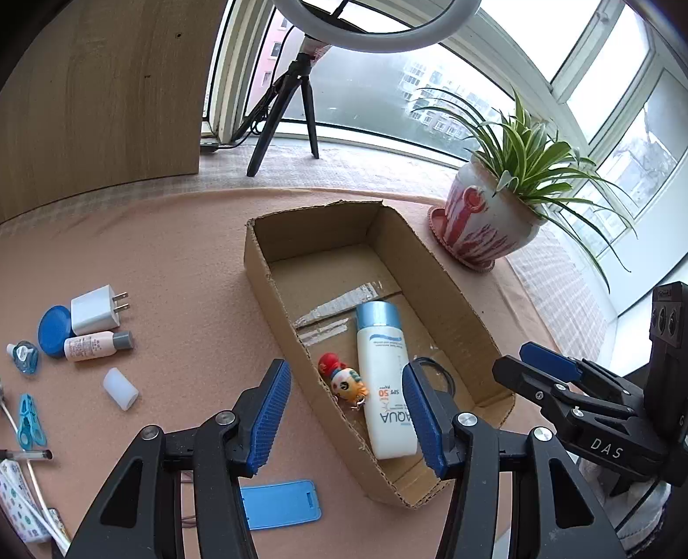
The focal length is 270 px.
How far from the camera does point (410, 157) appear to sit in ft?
2.052

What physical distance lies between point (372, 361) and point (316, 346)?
53 millimetres

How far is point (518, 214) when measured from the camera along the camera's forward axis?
0.295 m

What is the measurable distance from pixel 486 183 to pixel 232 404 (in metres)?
0.381

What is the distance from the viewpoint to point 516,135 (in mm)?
199

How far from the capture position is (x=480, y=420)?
6.9cm

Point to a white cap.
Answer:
(121, 388)

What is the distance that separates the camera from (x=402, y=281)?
306 mm

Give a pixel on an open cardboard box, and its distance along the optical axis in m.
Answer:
(437, 277), 0.271 m

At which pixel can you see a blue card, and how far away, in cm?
(280, 504), 14.0 cm

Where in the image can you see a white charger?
(96, 309)

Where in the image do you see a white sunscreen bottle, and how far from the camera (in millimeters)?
(385, 382), 200 millimeters

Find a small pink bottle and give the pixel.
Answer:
(96,345)

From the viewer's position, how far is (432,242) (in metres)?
0.405

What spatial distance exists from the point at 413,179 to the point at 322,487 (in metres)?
0.562

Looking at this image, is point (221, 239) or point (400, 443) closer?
point (400, 443)

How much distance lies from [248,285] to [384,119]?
514mm

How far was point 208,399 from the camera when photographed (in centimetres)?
17.5

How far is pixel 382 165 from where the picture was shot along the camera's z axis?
1.714 feet

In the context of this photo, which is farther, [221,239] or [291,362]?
[221,239]

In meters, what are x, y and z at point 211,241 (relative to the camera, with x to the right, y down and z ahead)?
(-0.142, -0.042, 0.263)

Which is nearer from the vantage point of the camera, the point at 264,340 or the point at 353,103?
the point at 264,340

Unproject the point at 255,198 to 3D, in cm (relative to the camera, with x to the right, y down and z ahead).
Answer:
(-11.4, -10.5, 32.4)
